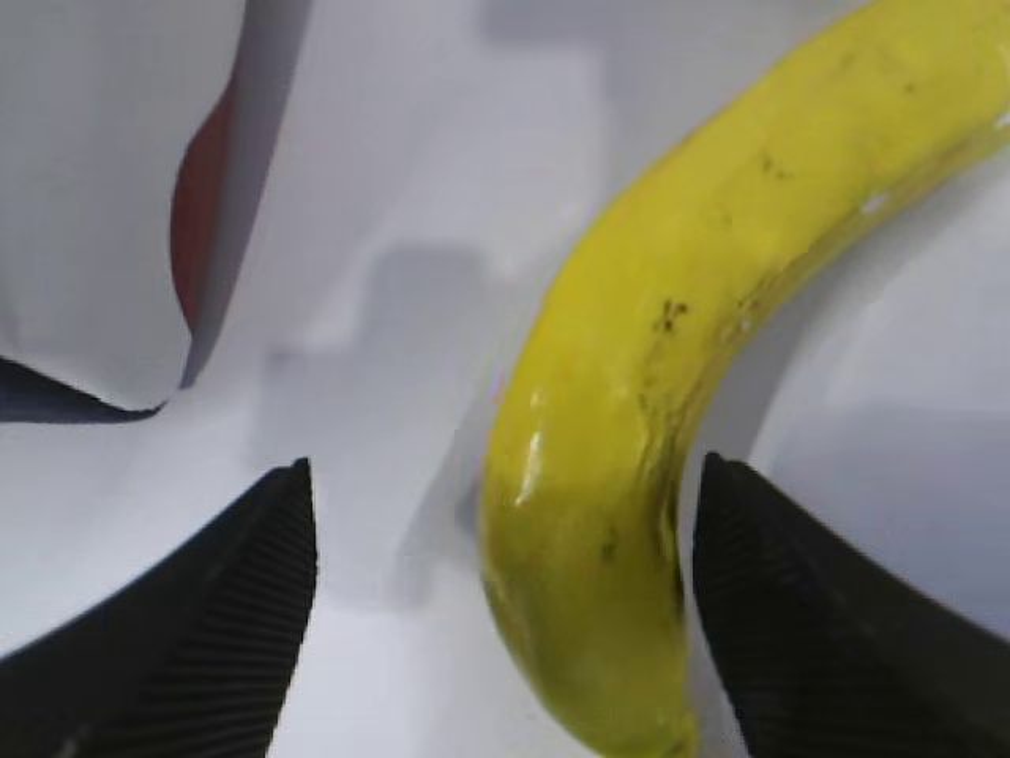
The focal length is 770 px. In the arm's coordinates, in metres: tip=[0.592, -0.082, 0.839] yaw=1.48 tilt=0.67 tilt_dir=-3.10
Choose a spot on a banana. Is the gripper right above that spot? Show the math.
Banana: pixel (663, 411)
Where the gripper would land: (501, 511)
Error right in the image ≈ 0.025 m
Error up in the image ≈ 0.013 m
Image right, in the arm's axes = (cos(yaw), sin(yaw)) = (cos(1.48), sin(1.48)) = (0.091, 0.996)
Image up, in the arm's axes = (-sin(yaw), cos(yaw)) = (-0.996, 0.091)
Move = error right * image right + error up * image up = 0.025 * (0.091, 0.996) + 0.013 * (-0.996, 0.091) = (-0.011, 0.026) m
Goal = tip + move = (0.592, -0.082) + (-0.011, 0.026) = (0.581, -0.056) m
Length of the move = sqrt((-0.011)^2 + 0.026^2) = 0.028 m
Lined up (within 0.02 m)? 0.028 >= 0.02, so no
